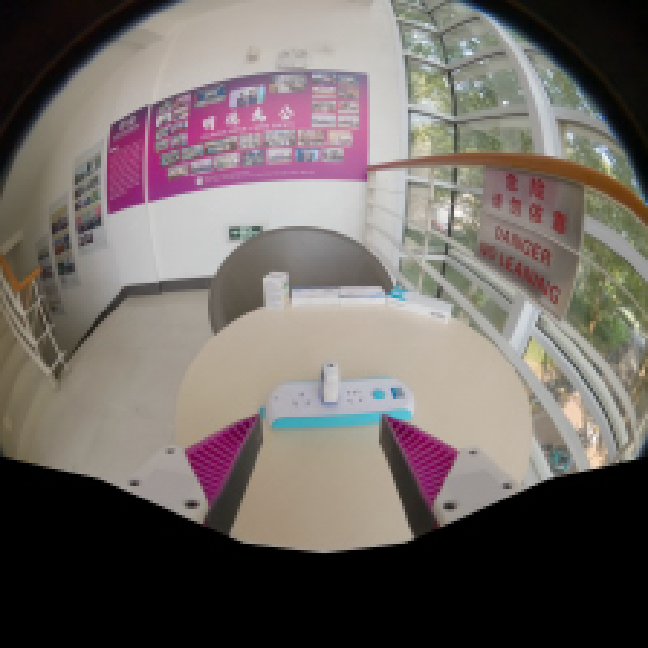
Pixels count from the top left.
how far away is the point at 409,368 from the small white plastic charger located at 331,377
Measure in metres.
It's about 0.181 meters.
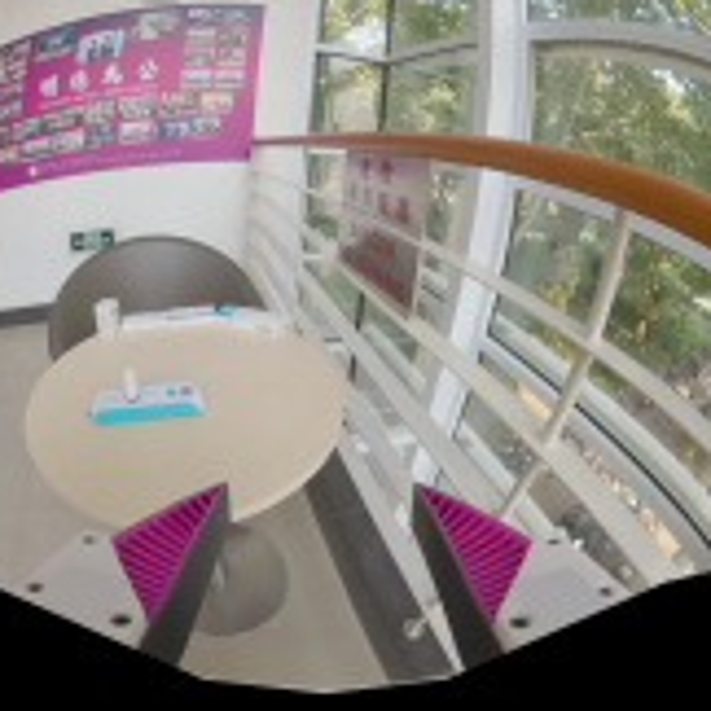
how far away is the point at 388,107 from the wooden handrail located at 537,173
Measure in metres.
It's about 2.663 meters.
